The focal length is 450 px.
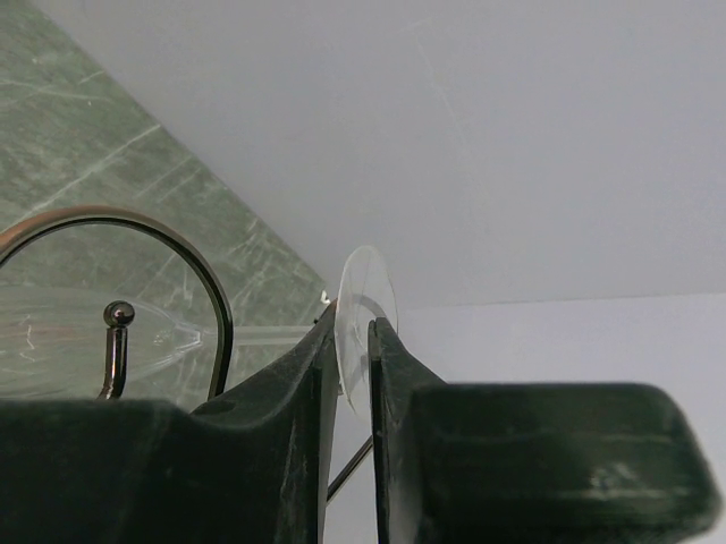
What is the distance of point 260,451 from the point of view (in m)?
0.047

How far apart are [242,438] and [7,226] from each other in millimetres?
418

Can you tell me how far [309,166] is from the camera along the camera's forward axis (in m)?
0.483

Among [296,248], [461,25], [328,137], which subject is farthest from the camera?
[296,248]

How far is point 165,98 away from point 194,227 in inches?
5.40

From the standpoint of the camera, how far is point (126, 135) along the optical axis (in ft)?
1.447

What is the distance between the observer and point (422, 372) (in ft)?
0.311

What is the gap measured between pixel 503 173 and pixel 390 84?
0.136 m

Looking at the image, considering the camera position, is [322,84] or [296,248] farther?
[296,248]

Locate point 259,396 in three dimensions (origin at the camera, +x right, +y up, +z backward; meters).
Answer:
(-0.020, -0.022, -0.078)

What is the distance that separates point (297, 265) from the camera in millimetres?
645

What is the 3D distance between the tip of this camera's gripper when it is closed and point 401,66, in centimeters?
27.7

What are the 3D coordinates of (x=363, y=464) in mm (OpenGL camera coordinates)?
(-10, -242, -551)

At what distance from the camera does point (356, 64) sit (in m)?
0.366

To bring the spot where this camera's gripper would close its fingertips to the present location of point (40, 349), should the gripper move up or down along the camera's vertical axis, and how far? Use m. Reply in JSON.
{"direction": "down", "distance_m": 0.049}

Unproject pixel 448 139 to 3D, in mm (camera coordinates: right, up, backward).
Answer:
(70, 118, -407)

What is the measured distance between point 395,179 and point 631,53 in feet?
0.758

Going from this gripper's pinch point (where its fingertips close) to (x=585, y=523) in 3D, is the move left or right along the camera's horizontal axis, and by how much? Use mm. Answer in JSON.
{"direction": "right", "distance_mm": 17}

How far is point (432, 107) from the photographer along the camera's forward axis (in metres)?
0.384

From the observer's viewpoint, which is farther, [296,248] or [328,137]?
[296,248]

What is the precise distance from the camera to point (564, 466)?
3.2 centimetres

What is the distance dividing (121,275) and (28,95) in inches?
6.65

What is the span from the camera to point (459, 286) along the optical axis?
0.586 metres

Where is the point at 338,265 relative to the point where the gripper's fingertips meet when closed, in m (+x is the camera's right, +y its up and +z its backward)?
(-0.044, 0.021, -0.489)

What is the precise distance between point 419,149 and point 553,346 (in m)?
0.281

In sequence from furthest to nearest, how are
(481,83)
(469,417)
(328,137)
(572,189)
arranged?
(328,137) > (572,189) > (481,83) > (469,417)
